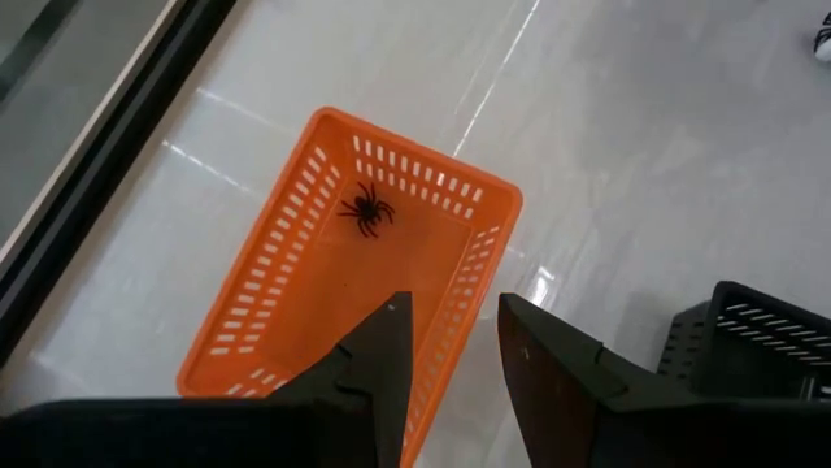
If the black tray @ 766,345 were shoved to the left across the picture, would it head toward the edge or the middle?

The middle.

Which way should the black tray @ 766,345 be pushed to move it toward the middle of the photo, right or left?

Left.

Would the orange tray @ 260,332 be on the right or left hand side of a person looking over the camera's shoulder?

Left.

